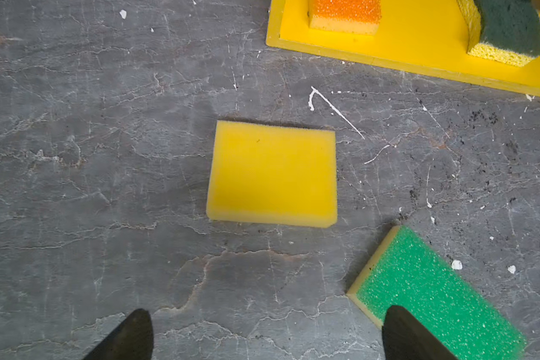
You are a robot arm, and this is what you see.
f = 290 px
Prompt: Estimate the yellow sponge at pixel (272, 175)'s real width, not how big it looks in the image. Round it.
Response: 0.10 m or so.

Prompt: What distance separates the green sponge at pixel (437, 303) from the camera? Round it.
Response: Looks like 0.22 m.

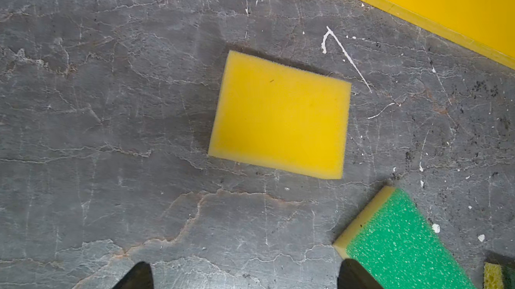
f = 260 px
Prompt: What distance separates the yellow sponge from the camera? Round it.
Response: Looks like 0.19 m.

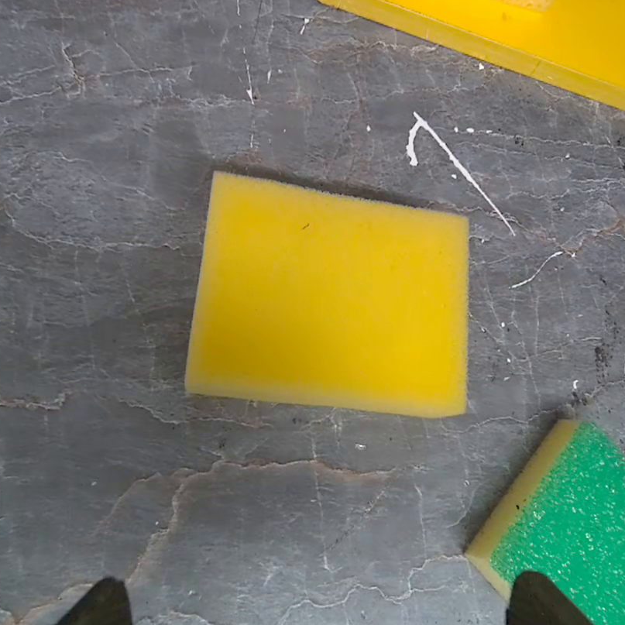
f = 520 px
Prompt: What distance separates the yellow sponge from the camera? Round it.
Response: Looks like 0.18 m.

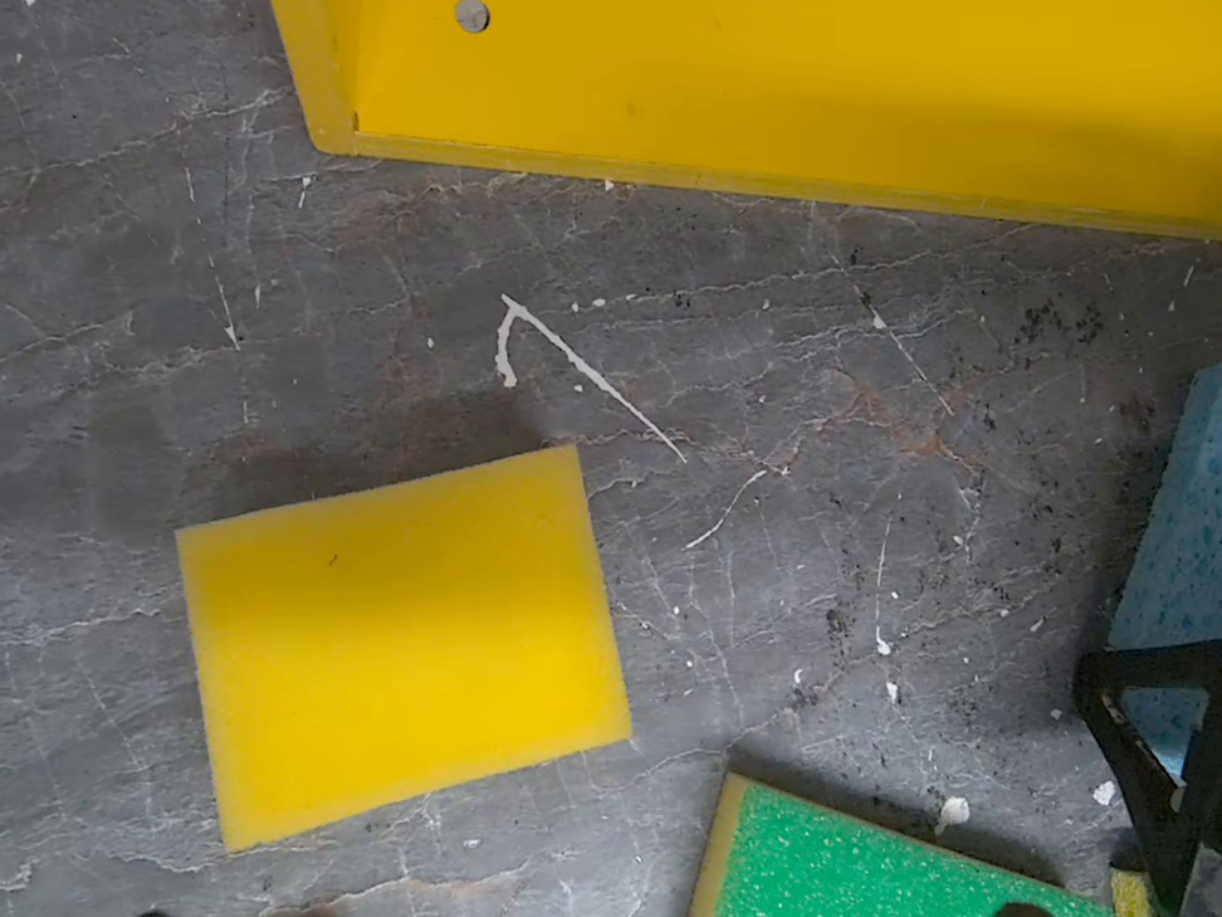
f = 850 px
Prompt: What distance separates the yellow sponge from the camera? Round it.
Response: Looks like 0.20 m.

